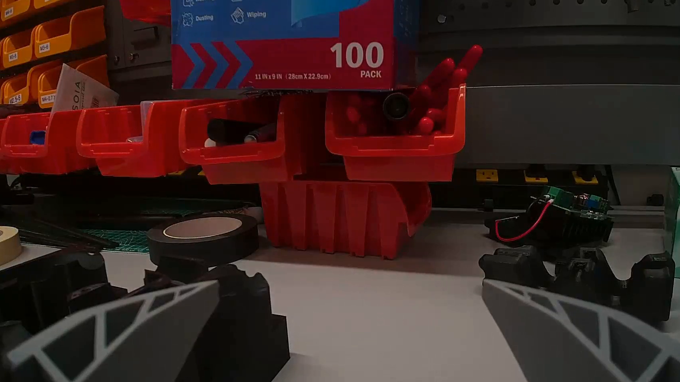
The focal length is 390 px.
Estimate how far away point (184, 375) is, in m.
0.136
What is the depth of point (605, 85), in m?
0.364
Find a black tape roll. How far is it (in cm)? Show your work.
Position in the image: (220, 238)
Opposite edges: (149, 247), (258, 234)
Size in the image = sqrt((258 - 149)^2 + (247 - 234)^2) = 110 px
True size: about 10.4 cm
Depth = focal length * true size / size in the image = 390 * 10.4 / 110 = 36.9 cm
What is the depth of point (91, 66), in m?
0.538
